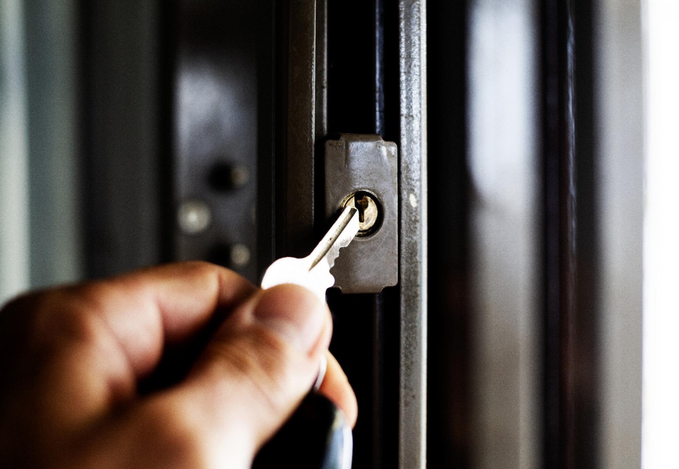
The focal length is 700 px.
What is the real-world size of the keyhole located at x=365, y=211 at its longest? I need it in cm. ~1.7 cm
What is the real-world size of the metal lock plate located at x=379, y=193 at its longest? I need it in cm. ~6.1 cm
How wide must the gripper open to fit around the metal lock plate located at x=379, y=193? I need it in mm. ~28 mm
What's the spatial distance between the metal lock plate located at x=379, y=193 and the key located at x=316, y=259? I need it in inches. ~1.5 in
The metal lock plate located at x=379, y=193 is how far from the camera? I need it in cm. ~26.9 cm
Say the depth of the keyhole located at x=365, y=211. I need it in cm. ~26.9 cm
